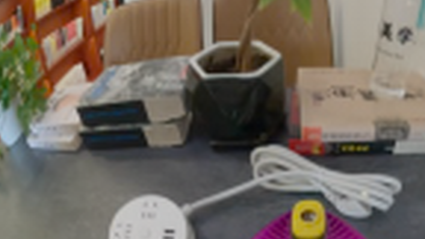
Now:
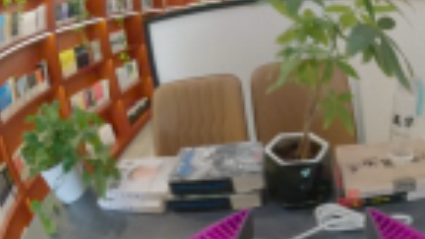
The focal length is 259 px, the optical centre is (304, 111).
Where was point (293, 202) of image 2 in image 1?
[224, 139]
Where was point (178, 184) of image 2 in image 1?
[86, 110]
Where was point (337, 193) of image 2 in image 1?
[290, 132]
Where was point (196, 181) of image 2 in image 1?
[103, 105]
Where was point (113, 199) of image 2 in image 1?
[37, 135]
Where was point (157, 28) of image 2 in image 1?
out of view
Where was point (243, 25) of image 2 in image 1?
out of view
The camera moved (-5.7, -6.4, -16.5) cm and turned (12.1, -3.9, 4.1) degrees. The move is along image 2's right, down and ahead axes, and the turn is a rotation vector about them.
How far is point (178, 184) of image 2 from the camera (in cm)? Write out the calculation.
In image 1: (86, 110)
Lens distortion: too large to triangulate
Depth by eye: about 46.6 cm
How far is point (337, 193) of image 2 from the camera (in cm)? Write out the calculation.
In image 1: (290, 132)
Lens distortion: small
Without the rotation = (290, 132) rotated by (-12.1, 3.9, -4.1) degrees = (311, 189)
Shift in x = 311 - 337 = -26 px
Pixels from centre = 311 - 304 = 7 px
Depth = (focal length * move right - pixels from centre * move ahead) / shift = (259 * (-5.7) - 7 * (-16.5)) / (-26) = (-1476.3 - (-115.5)) / (-26) = -1360.8 / (-26) = 52.3 cm
